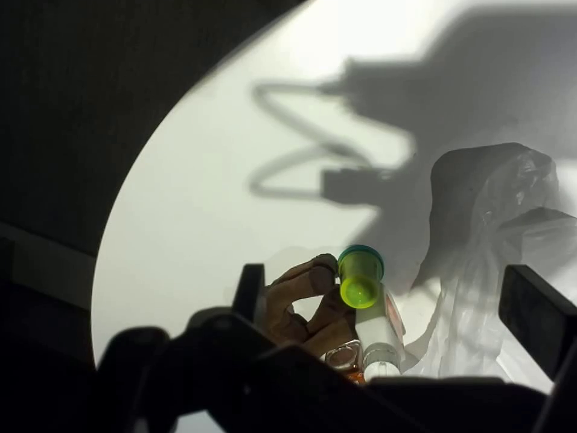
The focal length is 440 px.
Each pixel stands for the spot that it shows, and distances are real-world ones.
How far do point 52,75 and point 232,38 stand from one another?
521mm

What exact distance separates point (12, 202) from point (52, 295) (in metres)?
0.33

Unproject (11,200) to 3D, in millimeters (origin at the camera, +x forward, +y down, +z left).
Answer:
(1399, -49, 856)

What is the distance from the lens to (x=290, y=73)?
1.384 ft

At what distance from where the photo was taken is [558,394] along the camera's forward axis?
81mm

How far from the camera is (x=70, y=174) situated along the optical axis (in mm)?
1329

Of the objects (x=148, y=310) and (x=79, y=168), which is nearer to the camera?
(x=148, y=310)

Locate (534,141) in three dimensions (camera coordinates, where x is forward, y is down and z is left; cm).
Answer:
(40.4, -7.0, -22.8)

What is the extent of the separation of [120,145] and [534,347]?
128.2 cm

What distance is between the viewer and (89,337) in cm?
155.3

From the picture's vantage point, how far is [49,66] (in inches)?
48.21

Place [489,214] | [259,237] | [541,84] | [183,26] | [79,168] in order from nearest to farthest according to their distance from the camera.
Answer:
[541,84]
[489,214]
[259,237]
[183,26]
[79,168]

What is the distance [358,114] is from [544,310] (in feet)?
1.05

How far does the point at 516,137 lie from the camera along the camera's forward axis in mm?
406

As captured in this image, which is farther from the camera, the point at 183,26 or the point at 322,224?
the point at 183,26

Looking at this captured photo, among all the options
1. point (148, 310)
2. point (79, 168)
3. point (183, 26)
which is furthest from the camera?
point (79, 168)

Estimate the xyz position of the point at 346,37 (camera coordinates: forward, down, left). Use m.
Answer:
(0.401, -0.162, -0.052)

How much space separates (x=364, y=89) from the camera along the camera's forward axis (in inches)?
16.32

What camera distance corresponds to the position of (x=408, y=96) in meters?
0.41

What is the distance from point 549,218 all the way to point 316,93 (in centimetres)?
25.8

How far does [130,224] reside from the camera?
0.52m

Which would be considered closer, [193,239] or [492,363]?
[492,363]

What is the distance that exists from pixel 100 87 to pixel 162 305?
88.5 centimetres
